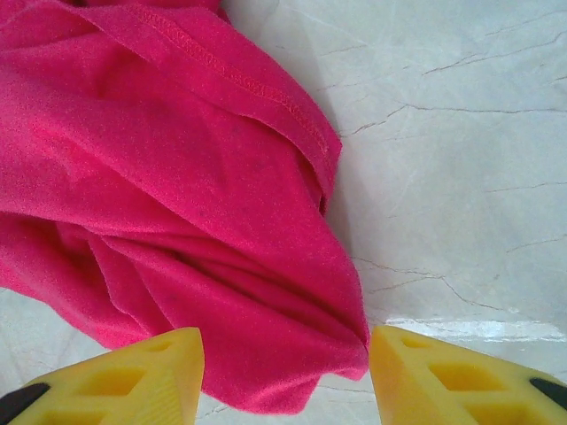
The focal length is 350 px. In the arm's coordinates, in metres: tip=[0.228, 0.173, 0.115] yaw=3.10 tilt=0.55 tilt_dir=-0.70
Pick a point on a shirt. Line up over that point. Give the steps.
Shirt: pixel (177, 177)
Going straight down, the gripper lands at: (356, 268)
Offset right in the picture ≈ -0.075 m
Offset up in the picture ≈ 0.043 m
Picture right, in the arm's axes = (cos(yaw), sin(yaw)) = (cos(3.10), sin(3.10)) = (-0.999, 0.042)
Picture up, in the arm's axes = (-sin(yaw), cos(yaw)) = (-0.042, -0.999)
Move = offset right * picture right + offset up * picture up = -0.075 * (-0.999, 0.042) + 0.043 * (-0.042, -0.999) = (0.073, -0.046) m
Goal = tip + move = (0.228, 0.173) + (0.073, -0.046) = (0.301, 0.127) m
Distance to move = sqrt(0.073^2 + (-0.046)^2) = 0.086 m
Lined up before the move (within 0.02 m)? 0.086 >= 0.02, so no
